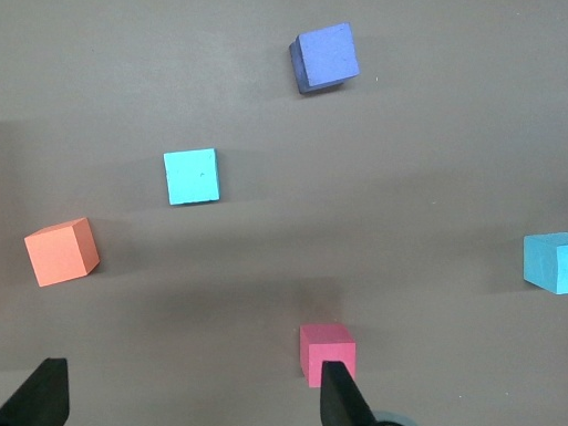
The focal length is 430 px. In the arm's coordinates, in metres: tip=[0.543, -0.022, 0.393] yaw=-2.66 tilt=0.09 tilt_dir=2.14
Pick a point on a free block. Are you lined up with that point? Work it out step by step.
Free block: pixel (329, 341)
Where the gripper would land: (213, 202)
Error right in the image ≈ 0.143 m
Error up in the image ≈ -0.172 m
Image right, in the arm's axes = (cos(yaw), sin(yaw)) = (cos(-2.66), sin(-2.66)) = (-0.886, -0.463)
Image up, in the arm's axes = (-sin(yaw), cos(yaw)) = (0.463, -0.886)
Move = error right × image right + error up × image up = 0.143 × (-0.886, -0.463) + (-0.172) × (0.463, -0.886) = (-0.206, 0.086) m
Goal = tip + move = (0.543, -0.022) + (-0.206, 0.086) = (0.337, 0.064) m
Length of the move = √((-0.206)² + 0.086²) = 0.223 m
Lined up (within 0.02 m)? 0.223 ≥ 0.02, so no
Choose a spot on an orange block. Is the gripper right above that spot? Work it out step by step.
Orange block: pixel (61, 250)
Where the gripper would land: (213, 202)
Error right in the image ≈ -0.178 m
Error up in the image ≈ -0.042 m
Image right, in the arm's axes = (cos(yaw), sin(yaw)) = (cos(-2.66), sin(-2.66)) = (-0.886, -0.463)
Image up, in the arm's axes = (-sin(yaw), cos(yaw)) = (0.463, -0.886)
Move = error right × image right + error up × image up = -0.178 × (-0.886, -0.463) + (-0.042) × (0.463, -0.886) = (0.138, 0.120) m
Goal = tip + move = (0.543, -0.022) + (0.138, 0.120) = (0.681, 0.098) m
Length of the move = √(0.138² + 0.120²) = 0.183 m
Lined up (within 0.02 m)? 0.183 ≥ 0.02, so no
